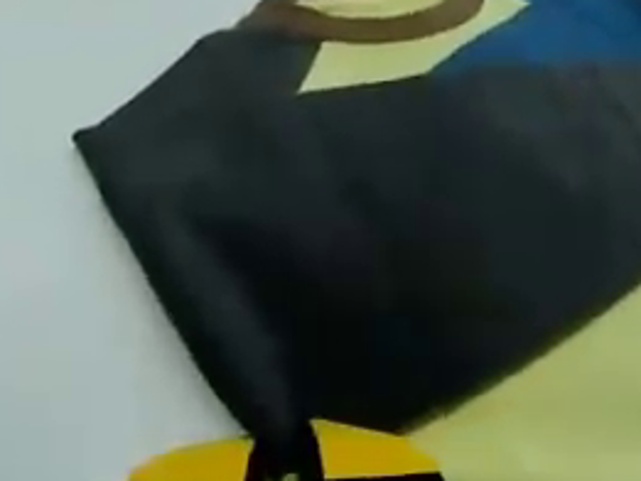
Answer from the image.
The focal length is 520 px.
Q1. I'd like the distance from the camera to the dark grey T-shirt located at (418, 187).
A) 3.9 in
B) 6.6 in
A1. B)

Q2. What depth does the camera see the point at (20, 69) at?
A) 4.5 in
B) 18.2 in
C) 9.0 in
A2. C)

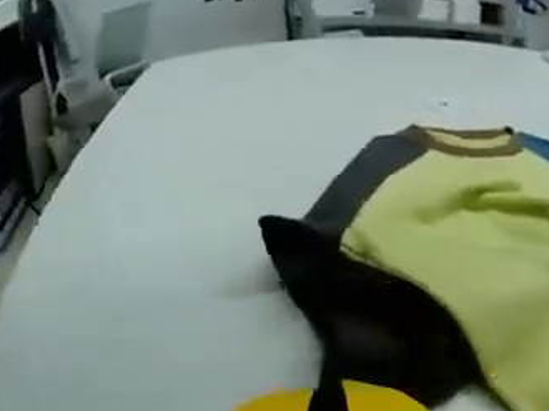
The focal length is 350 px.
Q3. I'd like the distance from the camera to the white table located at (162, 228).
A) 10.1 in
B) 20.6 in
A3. A)

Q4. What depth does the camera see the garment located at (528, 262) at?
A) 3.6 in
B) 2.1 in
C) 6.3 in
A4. C)

